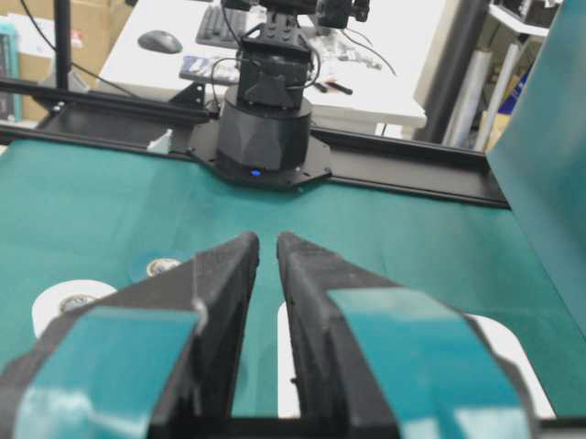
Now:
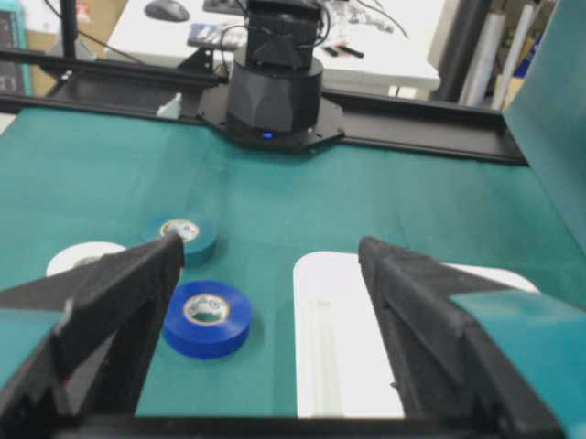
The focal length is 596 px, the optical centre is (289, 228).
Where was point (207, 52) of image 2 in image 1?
[198, 88]
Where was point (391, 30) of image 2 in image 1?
[379, 67]
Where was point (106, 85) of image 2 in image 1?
[98, 118]
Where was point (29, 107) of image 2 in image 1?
[21, 139]
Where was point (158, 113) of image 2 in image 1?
[149, 148]
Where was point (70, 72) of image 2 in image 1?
[62, 104]
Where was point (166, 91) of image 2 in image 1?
[157, 125]
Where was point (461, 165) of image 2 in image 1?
[444, 208]
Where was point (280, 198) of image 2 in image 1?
[266, 238]
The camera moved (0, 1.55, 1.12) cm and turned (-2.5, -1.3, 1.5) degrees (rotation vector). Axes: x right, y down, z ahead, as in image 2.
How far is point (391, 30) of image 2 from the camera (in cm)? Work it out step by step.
Match in image 1: (379, 67)
Lens distortion: small
With the camera's turn undone = (379, 67) rotated by (2.5, 1.3, -1.5) degrees = (389, 36)
Disparity in y = 36 - 30 = 6 px, too small to triangulate
Depth ~ 191.5 cm
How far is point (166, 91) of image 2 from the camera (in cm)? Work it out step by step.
Match in image 1: (157, 125)
Lens distortion: small
With the camera's turn undone = (157, 125) rotated by (2.5, 1.3, -1.5) degrees = (167, 102)
Disparity in y = 102 - 91 = 11 px
Pixels from centre = 102 - 228 = -126 px
Depth = (focal length * move down - pixels from centre * move ahead) / disparity = (596 * 1.55 - (-126) * 1.12) / 11 = (923.8 - (-141.12)) / 11 = 1064.92 / 11 = 96.8 cm
